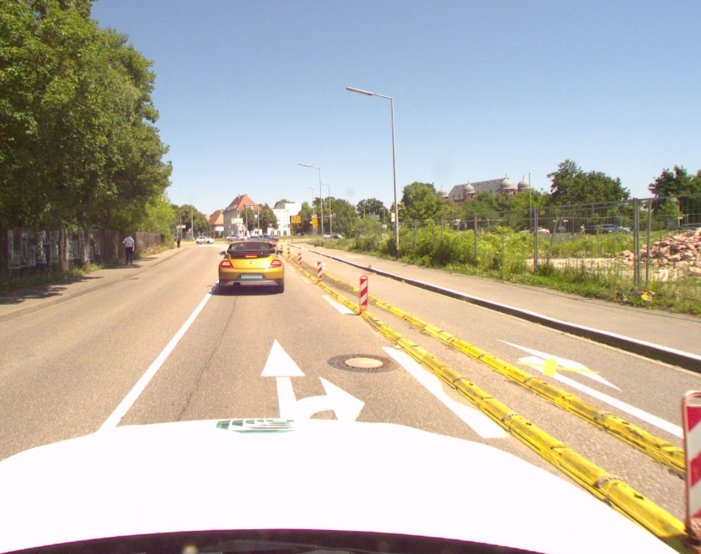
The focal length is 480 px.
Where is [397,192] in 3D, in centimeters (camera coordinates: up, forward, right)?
(435, 2568, 216)

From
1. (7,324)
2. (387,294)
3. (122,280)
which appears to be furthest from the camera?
(122,280)

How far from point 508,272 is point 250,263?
771 centimetres

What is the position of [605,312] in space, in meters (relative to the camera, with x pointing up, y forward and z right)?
(-0.56, 9.92, 4.37)

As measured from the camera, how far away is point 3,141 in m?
10.9

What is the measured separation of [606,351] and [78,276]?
17.7m

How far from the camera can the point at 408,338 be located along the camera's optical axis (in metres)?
7.33

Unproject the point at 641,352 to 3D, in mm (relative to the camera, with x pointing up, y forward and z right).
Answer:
(-913, 7257, 3593)

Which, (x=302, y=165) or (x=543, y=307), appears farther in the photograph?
(x=302, y=165)

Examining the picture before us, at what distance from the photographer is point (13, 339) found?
282 inches

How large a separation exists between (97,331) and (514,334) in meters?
6.91

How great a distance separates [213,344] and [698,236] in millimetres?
20302

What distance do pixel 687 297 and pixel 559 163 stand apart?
7015 cm

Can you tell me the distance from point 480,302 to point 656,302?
300 centimetres

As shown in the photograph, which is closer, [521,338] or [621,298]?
[521,338]

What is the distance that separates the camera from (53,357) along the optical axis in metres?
6.03

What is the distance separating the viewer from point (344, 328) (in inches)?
325

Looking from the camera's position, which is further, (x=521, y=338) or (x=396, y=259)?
(x=396, y=259)

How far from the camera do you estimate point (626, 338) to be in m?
7.59

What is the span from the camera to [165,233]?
178ft

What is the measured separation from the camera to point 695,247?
793 inches

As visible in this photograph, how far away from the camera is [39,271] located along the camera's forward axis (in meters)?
15.6

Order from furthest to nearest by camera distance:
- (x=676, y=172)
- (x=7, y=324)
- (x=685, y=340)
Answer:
(x=676, y=172) → (x=7, y=324) → (x=685, y=340)
